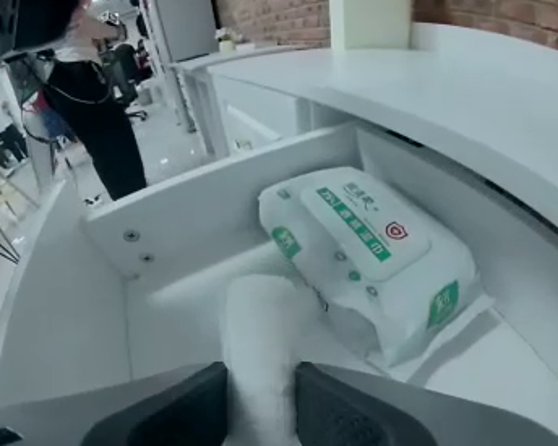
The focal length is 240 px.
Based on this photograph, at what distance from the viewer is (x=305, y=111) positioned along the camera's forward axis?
0.815 ft

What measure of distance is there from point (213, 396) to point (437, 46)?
840 millimetres

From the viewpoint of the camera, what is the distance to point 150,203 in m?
0.187

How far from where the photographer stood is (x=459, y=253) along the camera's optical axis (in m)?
0.148

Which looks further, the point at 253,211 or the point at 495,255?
the point at 253,211

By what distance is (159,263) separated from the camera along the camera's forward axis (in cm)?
21.8

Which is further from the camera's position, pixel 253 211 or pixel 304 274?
pixel 253 211

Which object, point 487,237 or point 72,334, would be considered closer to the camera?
point 72,334

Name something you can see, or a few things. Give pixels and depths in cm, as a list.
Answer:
- small white roll [261, 338]: 9.9 cm
- open drawer [60, 294]: 12.0 cm

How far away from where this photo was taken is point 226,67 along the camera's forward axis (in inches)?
17.96

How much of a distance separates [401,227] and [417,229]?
0.012m

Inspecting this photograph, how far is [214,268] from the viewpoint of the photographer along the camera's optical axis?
21.7 centimetres

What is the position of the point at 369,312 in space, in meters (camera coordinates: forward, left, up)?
(0.135, -0.054, -0.052)

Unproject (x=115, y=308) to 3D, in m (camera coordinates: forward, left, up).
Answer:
(0.176, 0.138, -0.071)

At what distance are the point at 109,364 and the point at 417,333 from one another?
0.685ft

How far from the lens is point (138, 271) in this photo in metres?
0.212

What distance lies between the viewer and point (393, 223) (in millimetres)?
168

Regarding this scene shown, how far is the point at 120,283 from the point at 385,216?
23.6 centimetres
